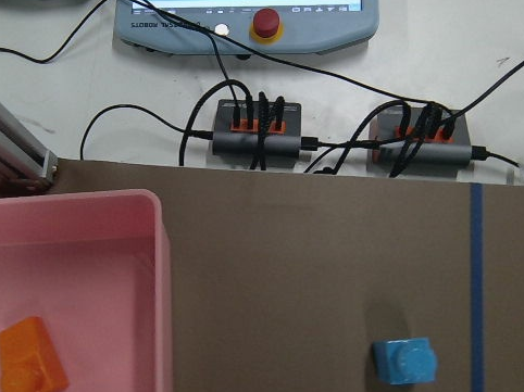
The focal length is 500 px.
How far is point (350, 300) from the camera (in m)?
0.42
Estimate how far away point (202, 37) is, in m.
0.56
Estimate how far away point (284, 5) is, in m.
0.57
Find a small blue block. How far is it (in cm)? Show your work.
Location: (408, 361)
Endpoints: (404, 340), (407, 383)
Span in pixels = √((407 - 404)² + (383 - 340)²) = 43 px
Physical span ≈ 3.0 cm
Distance from the camera = focal length · physical span / span in pixels = 500 · 3.0 / 43 = 34.9 cm
